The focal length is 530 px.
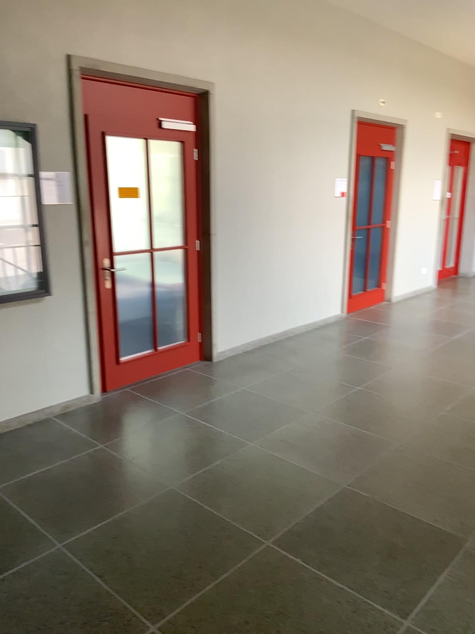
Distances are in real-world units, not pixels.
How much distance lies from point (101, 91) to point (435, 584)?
11.9ft

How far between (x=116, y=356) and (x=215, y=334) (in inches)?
41.2

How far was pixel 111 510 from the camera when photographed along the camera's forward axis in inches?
106

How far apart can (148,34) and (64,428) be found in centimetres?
293

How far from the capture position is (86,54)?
141 inches

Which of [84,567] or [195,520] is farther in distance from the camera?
[195,520]

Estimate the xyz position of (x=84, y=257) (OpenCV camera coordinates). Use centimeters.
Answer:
(-111, -38, 384)

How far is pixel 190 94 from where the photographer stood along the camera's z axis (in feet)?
14.4

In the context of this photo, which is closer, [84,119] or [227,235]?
[84,119]

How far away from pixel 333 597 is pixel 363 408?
1939mm

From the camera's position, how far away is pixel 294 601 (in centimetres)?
212

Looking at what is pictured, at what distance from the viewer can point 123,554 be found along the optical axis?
237 cm

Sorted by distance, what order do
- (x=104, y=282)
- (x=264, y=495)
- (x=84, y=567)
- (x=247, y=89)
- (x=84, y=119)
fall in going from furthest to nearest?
(x=247, y=89)
(x=104, y=282)
(x=84, y=119)
(x=264, y=495)
(x=84, y=567)

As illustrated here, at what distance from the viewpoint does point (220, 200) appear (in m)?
4.81

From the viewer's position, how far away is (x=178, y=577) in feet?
7.34

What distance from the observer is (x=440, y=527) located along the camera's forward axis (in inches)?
101

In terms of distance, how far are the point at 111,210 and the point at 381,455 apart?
8.55 feet

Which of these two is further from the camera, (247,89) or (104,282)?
(247,89)

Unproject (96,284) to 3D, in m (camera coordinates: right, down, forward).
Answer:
(-1.05, -0.19, 3.94)

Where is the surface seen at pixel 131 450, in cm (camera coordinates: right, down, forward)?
(-66, 88, 331)

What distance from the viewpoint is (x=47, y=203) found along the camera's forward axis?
358cm

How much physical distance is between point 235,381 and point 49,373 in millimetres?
1518

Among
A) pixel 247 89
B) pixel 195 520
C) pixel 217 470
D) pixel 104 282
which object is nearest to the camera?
pixel 195 520
